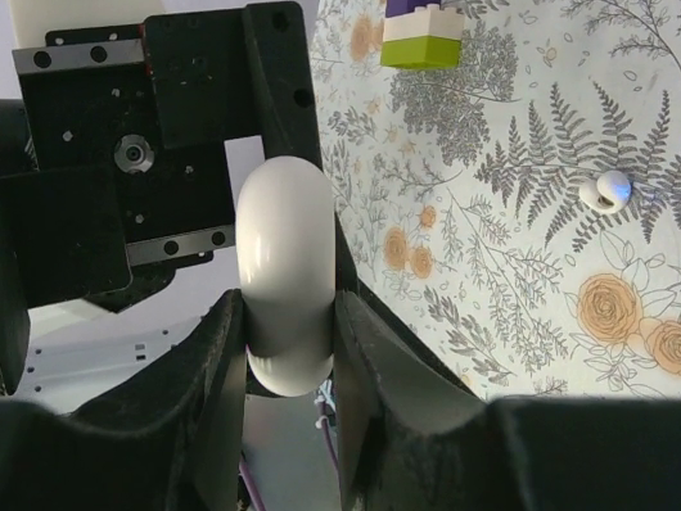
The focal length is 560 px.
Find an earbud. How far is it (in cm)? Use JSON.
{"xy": [607, 190], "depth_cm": 29.8}
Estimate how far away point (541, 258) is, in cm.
35.6
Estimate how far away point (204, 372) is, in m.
0.088
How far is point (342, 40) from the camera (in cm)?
60.3
